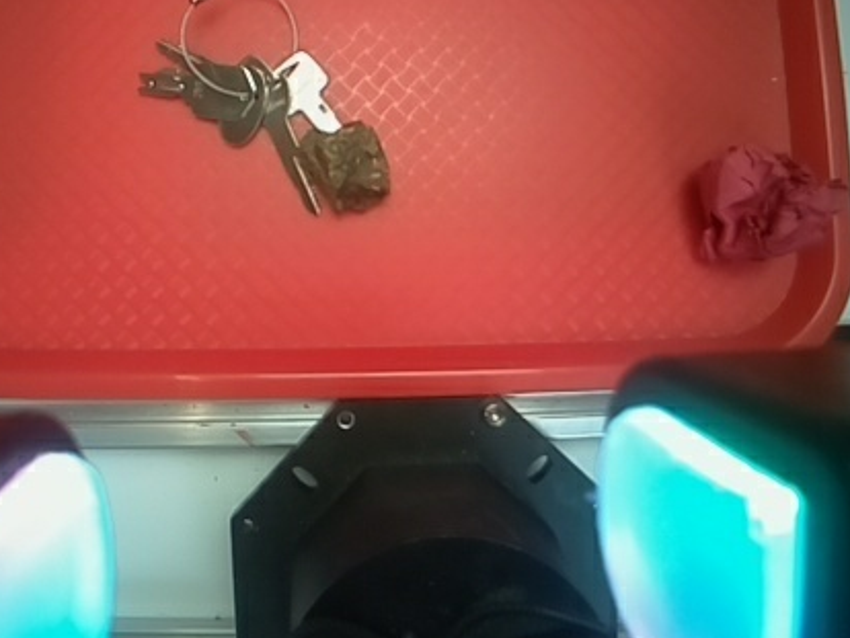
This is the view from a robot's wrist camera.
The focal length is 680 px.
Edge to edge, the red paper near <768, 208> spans 5.2cm.
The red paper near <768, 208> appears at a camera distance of 25.4cm.
